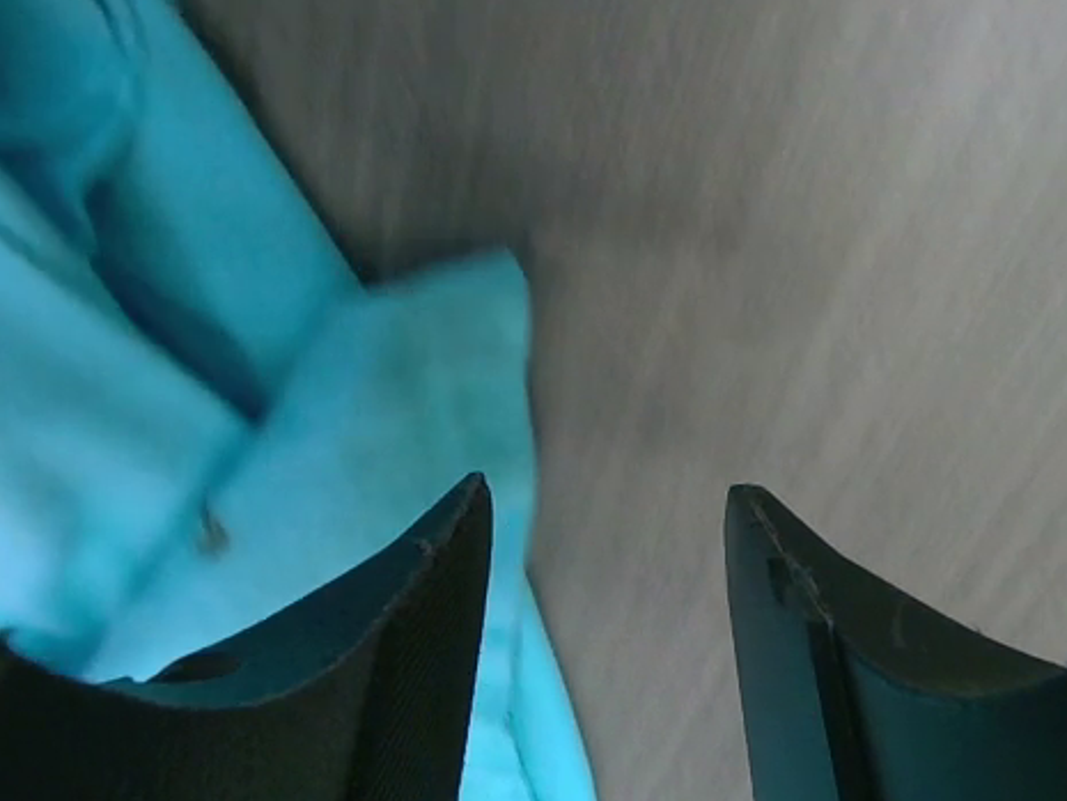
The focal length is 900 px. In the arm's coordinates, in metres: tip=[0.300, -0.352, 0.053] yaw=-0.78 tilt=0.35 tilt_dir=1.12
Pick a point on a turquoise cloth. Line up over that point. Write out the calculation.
Turquoise cloth: at (166, 416)
Where the gripper would land: (637, 384)
Error right in the picture ≈ -0.084 m
Error up in the picture ≈ 0.003 m
Picture right, in the arm's axes = (cos(yaw), sin(yaw)) = (cos(-0.78), sin(-0.78)) = (0.711, -0.703)
Picture up, in the arm's axes = (-sin(yaw), cos(yaw)) = (0.703, 0.711)
Move = error right × picture right + error up × picture up = -0.084 × (0.711, -0.703) + 0.003 × (0.703, 0.711) = (-0.058, 0.061) m
Goal = tip + move = (0.300, -0.352) + (-0.058, 0.061) = (0.242, -0.291) m
Distance to move = √((-0.058)² + 0.061²) = 0.084 m
Already lined up (within 0.02 m)? 0.084 ≥ 0.02, so no
